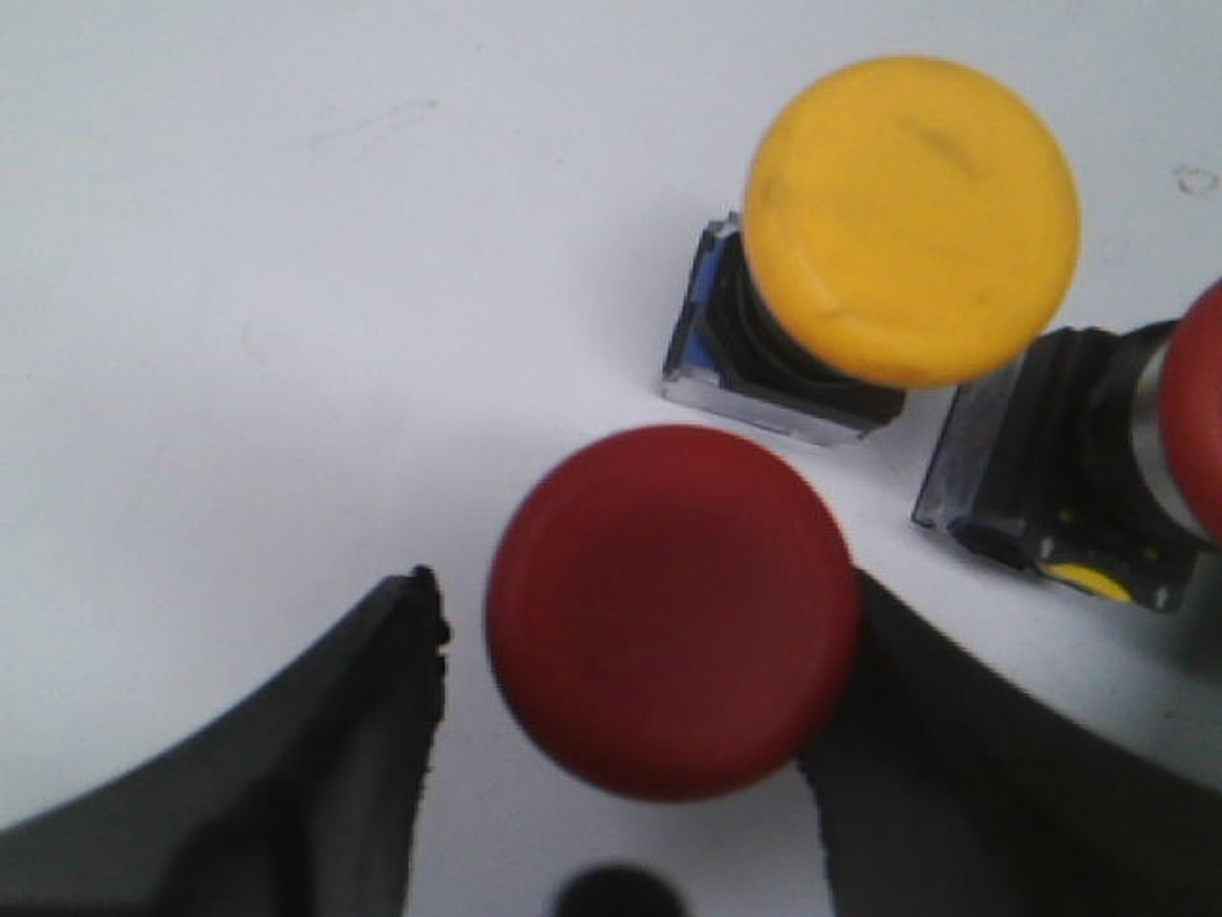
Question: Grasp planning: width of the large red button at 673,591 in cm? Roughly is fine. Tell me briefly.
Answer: Side to side, the width of the large red button at 673,591 is about 4 centimeters.

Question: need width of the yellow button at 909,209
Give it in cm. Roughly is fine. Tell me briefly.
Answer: From the image, the width of the yellow button at 909,209 is estimated at 4 centimeters.

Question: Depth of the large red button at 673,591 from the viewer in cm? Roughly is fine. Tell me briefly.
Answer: The distance between the lens and the large red button at 673,591 is 10 centimeters.

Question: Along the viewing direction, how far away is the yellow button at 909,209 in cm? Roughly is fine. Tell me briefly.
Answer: The yellow button at 909,209 has a depth from the camera of 10 centimeters.

